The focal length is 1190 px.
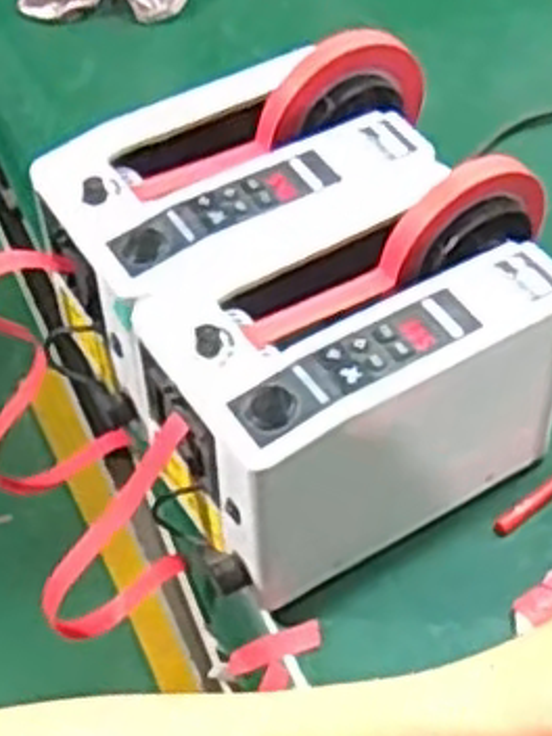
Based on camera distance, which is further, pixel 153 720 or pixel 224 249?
pixel 224 249

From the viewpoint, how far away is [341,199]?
2.267ft

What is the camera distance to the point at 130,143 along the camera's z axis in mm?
735

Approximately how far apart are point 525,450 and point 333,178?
0.199 meters

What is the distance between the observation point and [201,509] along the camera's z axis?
0.690 m

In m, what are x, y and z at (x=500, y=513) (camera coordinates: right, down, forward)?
(0.134, 0.087, 0.705)

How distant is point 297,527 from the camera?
0.661 m

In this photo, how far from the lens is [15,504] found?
162.9 centimetres

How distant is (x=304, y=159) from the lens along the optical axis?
0.715 metres

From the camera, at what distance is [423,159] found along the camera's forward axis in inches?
28.19

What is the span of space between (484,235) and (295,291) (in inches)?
4.28

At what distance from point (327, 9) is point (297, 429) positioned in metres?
0.596

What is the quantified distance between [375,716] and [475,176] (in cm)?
42.8

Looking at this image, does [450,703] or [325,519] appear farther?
[325,519]

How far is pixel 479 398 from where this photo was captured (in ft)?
2.150

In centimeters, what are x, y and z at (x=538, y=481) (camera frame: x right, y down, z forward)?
(16.0, 7.0, 72.0)

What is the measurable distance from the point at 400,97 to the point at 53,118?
12.95 inches

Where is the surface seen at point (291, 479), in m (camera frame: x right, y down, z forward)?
(0.009, 0.061, 0.643)

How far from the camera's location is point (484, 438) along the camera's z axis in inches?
26.98

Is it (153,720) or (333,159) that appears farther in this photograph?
(333,159)

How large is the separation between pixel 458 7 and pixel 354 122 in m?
0.374
